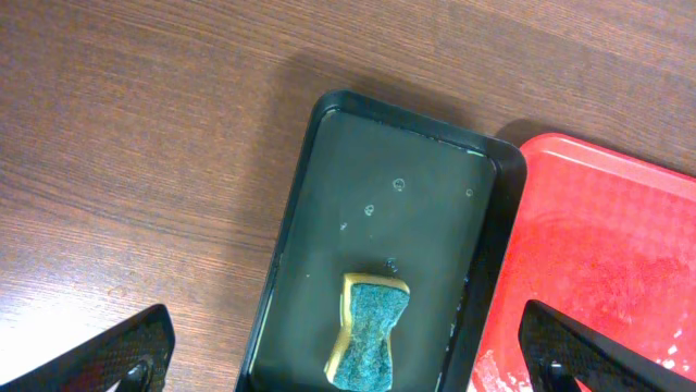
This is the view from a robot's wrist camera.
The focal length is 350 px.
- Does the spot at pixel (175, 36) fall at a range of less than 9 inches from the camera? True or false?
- false
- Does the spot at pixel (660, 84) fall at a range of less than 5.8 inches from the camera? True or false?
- false
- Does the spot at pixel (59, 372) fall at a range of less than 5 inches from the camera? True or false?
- true
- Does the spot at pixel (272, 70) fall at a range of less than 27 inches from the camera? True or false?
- true
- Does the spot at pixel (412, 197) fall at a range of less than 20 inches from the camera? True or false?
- true
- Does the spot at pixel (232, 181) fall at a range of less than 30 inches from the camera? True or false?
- true
